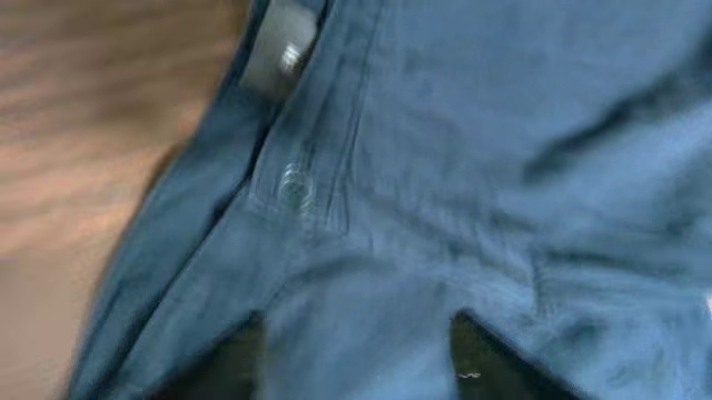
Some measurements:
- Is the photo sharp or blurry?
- The photo is blurry, with soft edges and little fine detail.
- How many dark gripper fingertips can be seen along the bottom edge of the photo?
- Two fingertips
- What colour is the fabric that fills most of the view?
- The fabric is blue.
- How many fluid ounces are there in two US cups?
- There are 16 US fluid ounces in two US cups.
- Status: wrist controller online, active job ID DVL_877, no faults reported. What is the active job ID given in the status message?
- The active job ID is DVL_877.
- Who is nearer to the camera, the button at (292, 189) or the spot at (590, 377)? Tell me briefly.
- the button at (292, 189)
